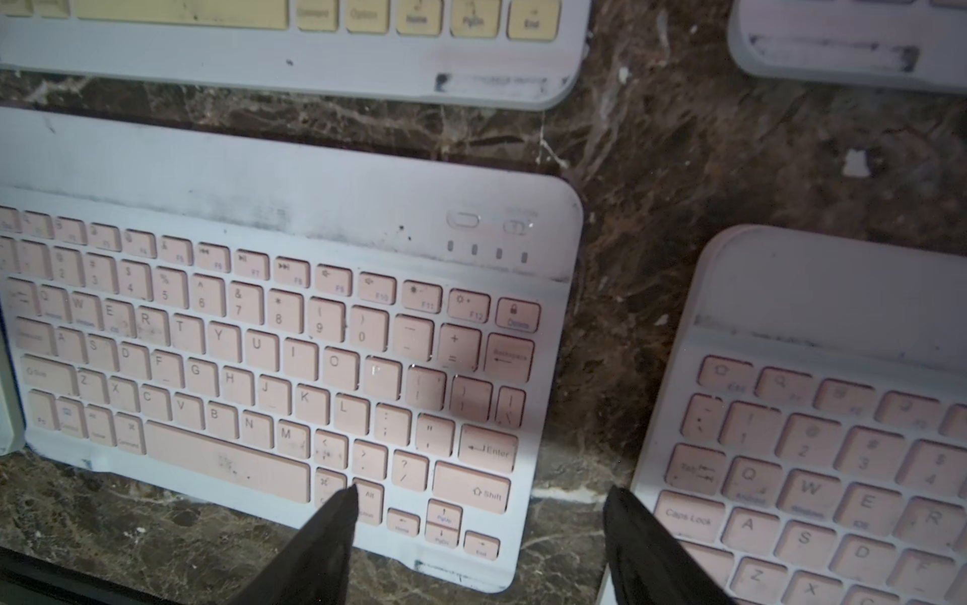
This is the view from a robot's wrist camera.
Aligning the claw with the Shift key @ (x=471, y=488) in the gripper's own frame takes 0.1 in left and 1.2 in down.
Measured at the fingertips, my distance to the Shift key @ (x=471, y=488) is 1.6 in.
